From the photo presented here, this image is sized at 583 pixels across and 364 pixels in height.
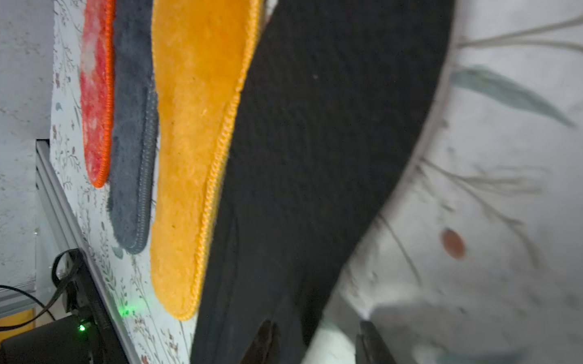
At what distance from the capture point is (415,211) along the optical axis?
0.271 ft

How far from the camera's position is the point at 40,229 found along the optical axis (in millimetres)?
478

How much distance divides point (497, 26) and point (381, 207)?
0.06 m

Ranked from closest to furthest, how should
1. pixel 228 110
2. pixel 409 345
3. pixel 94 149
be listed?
pixel 409 345 < pixel 228 110 < pixel 94 149

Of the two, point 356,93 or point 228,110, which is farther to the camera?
point 228,110

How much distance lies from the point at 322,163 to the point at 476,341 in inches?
2.71

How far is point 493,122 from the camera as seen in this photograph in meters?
0.07

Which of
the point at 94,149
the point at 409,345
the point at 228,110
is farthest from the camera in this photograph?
the point at 94,149

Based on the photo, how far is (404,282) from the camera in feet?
0.28

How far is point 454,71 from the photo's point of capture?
0.07m

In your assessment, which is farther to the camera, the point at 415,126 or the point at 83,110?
the point at 83,110

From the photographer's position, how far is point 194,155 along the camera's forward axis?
15.1 cm

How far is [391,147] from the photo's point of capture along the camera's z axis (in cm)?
8.2

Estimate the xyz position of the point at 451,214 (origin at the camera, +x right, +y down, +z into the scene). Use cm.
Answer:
(4.7, 0.9, 7.6)

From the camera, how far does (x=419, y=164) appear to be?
81 mm

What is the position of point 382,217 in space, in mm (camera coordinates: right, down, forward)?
(31, 11, 90)

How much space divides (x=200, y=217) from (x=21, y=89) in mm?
441

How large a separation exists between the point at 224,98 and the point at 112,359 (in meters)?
0.26

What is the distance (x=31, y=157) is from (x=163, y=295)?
438 millimetres

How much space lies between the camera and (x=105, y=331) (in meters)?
0.28

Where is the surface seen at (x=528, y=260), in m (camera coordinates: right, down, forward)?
(0.061, 0.019, 0.064)

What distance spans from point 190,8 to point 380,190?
0.421 feet
